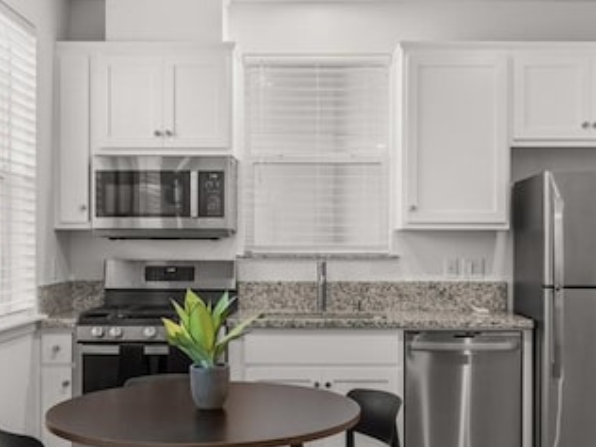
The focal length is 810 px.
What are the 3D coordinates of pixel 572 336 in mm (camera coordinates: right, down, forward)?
(1349, 556, 3892)

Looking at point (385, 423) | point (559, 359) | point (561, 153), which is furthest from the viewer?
point (561, 153)

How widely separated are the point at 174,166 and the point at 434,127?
1429 millimetres

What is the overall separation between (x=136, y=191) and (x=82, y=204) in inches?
12.9

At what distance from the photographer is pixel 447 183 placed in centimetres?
441

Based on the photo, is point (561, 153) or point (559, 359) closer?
point (559, 359)

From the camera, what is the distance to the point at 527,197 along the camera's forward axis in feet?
14.0

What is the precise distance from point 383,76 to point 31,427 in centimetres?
270

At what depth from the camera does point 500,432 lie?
162 inches

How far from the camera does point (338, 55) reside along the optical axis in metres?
4.73

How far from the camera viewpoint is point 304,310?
479 cm

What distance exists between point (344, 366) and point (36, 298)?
5.34 ft

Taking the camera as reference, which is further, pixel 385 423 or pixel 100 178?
pixel 100 178

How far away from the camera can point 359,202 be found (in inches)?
188

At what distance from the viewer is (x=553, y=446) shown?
3912mm

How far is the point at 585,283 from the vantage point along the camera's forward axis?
388 centimetres

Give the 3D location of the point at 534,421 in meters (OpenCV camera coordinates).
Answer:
(1.23, 1.03, 4.10)

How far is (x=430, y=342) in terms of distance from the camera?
13.6 ft

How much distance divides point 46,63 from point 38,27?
0.20 meters

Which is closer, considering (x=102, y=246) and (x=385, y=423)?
(x=385, y=423)

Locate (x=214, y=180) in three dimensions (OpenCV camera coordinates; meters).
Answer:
(-0.45, -0.23, 4.42)

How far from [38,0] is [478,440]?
10.6ft

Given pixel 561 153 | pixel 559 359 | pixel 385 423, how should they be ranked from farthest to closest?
pixel 561 153 > pixel 559 359 > pixel 385 423
